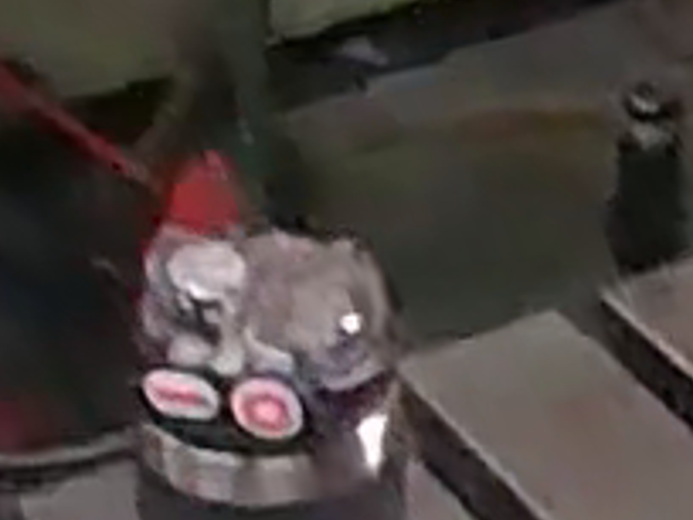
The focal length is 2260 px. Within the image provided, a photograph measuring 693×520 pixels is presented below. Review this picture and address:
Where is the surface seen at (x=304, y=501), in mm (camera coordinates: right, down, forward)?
(-12, 71, 659)

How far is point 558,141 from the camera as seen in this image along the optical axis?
6.980ft

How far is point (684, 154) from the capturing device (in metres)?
2.130

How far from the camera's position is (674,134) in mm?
2124

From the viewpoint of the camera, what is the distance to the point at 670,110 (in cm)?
210.6

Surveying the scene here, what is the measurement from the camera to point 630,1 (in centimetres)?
202.8

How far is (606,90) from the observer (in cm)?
208.0

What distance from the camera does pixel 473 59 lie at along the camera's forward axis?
2.060 metres

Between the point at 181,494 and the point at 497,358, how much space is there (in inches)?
9.70

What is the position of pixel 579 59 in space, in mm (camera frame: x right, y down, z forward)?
(212, -182, 2066)

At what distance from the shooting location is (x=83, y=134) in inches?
79.63

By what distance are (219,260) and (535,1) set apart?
140.8cm

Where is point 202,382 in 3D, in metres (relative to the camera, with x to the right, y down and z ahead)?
(-0.040, 0.034, 0.624)

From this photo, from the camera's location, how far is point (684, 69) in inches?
81.72

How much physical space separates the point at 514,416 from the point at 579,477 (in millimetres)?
37
